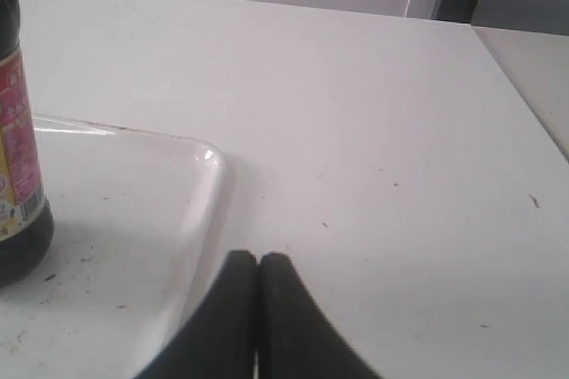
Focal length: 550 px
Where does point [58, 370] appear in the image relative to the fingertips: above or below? below
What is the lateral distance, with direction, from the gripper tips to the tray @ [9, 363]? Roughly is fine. left: 12 centimeters
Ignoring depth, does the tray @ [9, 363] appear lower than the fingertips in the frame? yes
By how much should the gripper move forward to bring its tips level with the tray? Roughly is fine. around 12 centimeters
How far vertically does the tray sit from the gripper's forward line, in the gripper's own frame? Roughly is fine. down: 12 centimeters
